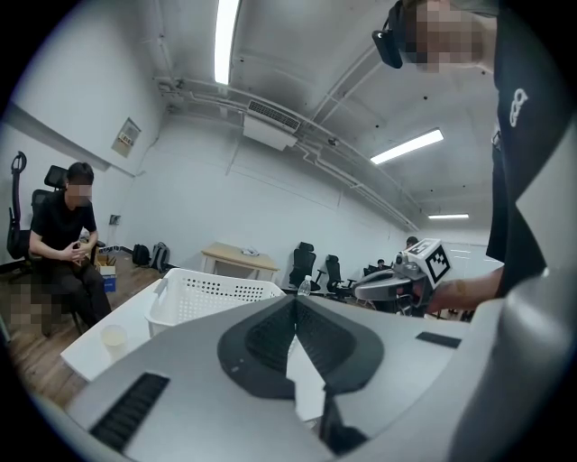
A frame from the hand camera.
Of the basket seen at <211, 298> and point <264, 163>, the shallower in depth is the basket seen at <211, 298>.
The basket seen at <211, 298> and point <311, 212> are 2.83 m apart.
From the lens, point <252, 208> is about 2.59 m away.
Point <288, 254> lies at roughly 2.88 m from the camera.
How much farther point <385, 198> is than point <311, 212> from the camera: 0.60 m.
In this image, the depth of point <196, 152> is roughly 2.12 m.
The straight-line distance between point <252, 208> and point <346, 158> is 2.31 m.
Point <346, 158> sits 2.71 m from the camera.
